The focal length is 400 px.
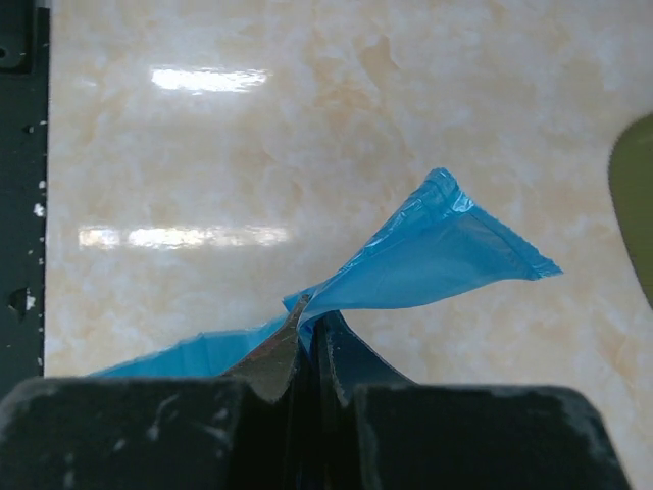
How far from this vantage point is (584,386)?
1.085 ft

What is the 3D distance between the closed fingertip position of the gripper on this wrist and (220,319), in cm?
16.9

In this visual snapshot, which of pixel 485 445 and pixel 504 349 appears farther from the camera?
pixel 504 349

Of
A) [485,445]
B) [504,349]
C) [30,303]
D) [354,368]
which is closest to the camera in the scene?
[485,445]

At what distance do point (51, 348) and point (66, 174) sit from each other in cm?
12.6

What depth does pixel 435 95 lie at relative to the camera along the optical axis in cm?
31.9

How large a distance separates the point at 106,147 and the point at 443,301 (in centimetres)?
28.0

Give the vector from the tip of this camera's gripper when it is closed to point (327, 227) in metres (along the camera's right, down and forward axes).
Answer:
(0.004, -0.036, 0.159)

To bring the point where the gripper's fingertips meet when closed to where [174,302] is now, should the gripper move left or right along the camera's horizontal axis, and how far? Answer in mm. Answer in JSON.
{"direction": "left", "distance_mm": 108}

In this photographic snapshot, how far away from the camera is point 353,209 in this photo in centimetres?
31.0

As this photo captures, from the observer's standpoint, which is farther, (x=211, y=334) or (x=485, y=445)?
(x=211, y=334)

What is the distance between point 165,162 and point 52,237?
0.315 feet

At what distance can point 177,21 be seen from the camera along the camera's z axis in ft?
0.97

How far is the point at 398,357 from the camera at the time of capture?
312 millimetres

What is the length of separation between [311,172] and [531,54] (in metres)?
0.21

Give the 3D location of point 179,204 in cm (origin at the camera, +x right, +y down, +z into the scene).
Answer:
(-10.9, -3.2, 29.5)

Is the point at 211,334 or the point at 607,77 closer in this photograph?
the point at 211,334

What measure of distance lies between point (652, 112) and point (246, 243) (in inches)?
13.88

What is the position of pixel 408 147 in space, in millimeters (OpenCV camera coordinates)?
(65, -80, 316)

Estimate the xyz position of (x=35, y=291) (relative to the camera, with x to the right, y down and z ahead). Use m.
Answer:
(-0.207, 0.031, 0.281)

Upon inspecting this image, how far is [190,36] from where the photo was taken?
0.30m

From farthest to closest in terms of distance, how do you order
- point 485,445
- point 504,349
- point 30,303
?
point 504,349 > point 30,303 > point 485,445

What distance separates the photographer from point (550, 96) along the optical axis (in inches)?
13.04

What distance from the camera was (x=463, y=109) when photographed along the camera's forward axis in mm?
322

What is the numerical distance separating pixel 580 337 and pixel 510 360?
0.07m

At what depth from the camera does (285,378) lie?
75mm

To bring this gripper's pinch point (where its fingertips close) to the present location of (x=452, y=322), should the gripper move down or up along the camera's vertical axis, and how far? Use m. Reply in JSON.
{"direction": "down", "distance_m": 0.039}
